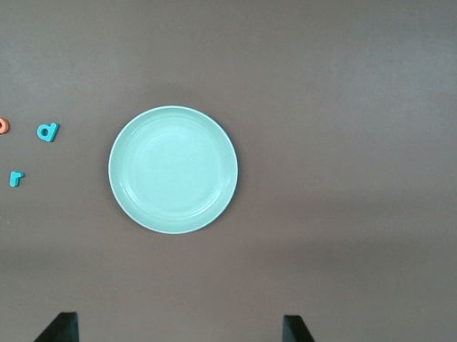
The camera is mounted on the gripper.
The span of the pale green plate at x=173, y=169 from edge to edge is 19.9 cm.
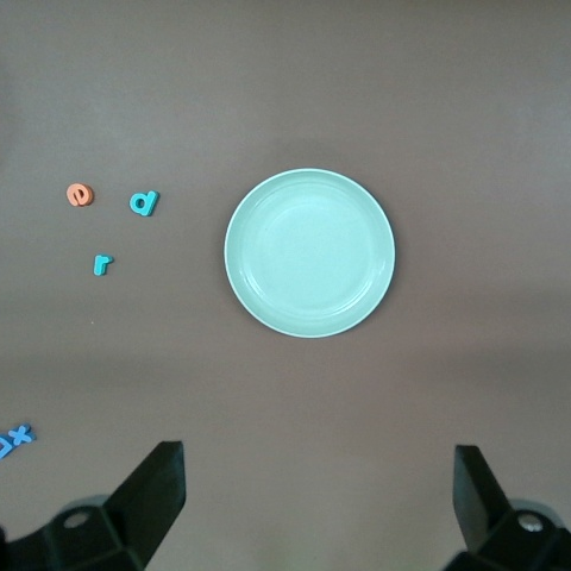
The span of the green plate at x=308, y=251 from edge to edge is 19.9 cm.
